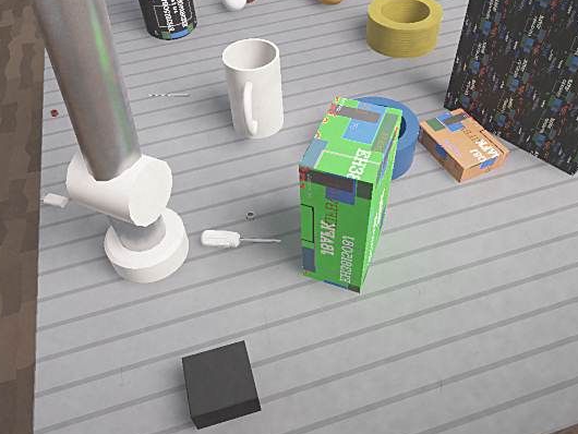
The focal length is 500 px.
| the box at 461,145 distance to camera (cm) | 59.6 |
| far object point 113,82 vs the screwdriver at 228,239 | screwdriver at 228,239 |
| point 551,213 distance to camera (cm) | 55.8 |
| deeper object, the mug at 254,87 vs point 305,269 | mug at 254,87 |
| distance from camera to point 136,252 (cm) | 50.6 |
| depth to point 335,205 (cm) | 41.4 |
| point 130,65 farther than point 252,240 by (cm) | 24.3 |
